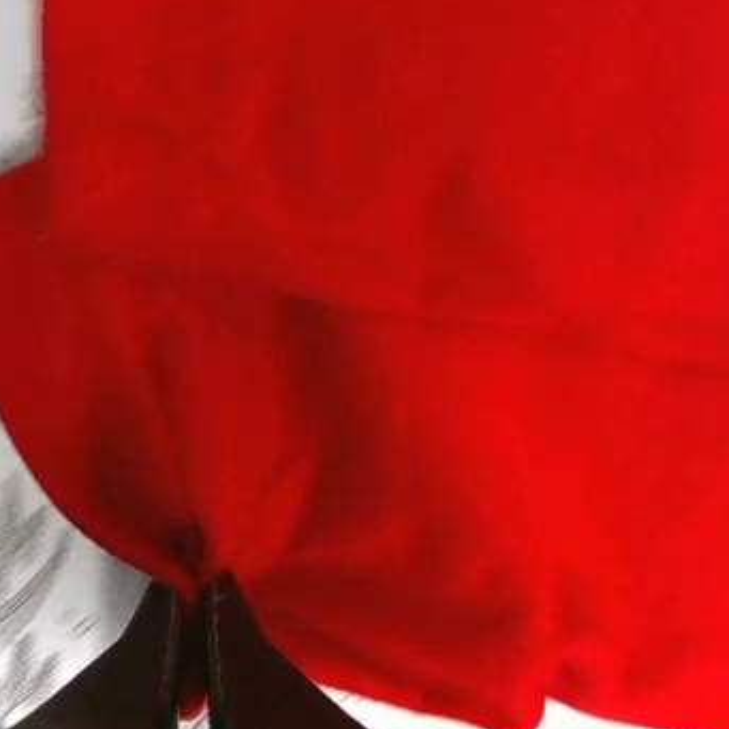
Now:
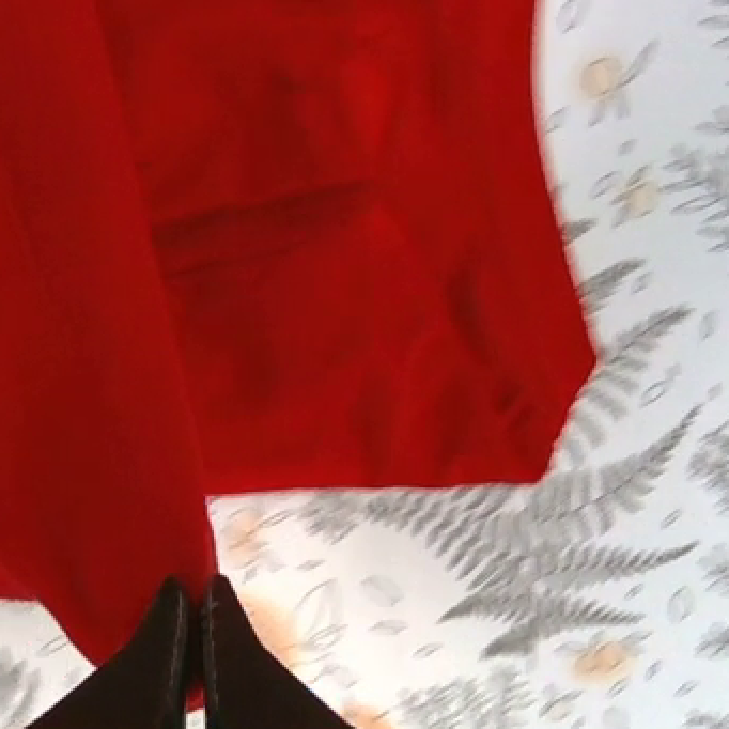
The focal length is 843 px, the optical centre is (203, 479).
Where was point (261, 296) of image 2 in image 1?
out of view
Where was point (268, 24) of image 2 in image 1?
out of view
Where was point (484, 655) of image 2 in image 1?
out of view
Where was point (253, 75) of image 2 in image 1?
out of view
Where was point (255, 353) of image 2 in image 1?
out of view
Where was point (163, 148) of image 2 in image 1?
out of view
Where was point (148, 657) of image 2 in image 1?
on the gripper
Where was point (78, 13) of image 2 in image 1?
out of view
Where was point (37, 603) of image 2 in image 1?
out of view
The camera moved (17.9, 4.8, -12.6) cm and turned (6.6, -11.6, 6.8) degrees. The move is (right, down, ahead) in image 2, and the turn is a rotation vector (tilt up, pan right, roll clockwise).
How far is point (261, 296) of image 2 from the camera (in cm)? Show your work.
In image 1: out of view, so can't triangulate
Depth by eye ≈ 23.2 cm
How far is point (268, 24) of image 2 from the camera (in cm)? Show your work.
In image 1: out of view, so can't triangulate
Depth by eye ≈ 21.0 cm
